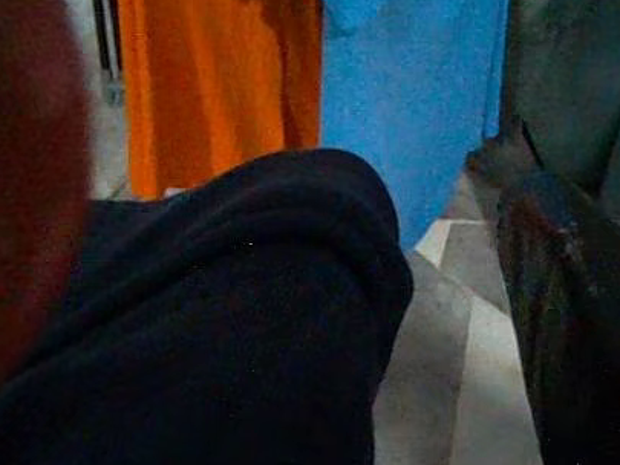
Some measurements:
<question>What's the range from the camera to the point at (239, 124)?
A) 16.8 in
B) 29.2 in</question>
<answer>B</answer>
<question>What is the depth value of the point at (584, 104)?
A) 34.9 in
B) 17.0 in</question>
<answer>A</answer>
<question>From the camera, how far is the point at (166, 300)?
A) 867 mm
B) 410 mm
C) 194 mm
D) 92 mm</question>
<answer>D</answer>
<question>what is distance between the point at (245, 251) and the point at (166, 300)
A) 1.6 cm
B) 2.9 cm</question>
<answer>A</answer>
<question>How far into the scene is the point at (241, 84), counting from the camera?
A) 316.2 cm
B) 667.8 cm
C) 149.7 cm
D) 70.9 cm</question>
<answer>D</answer>
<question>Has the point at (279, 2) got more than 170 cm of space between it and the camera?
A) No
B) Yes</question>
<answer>A</answer>
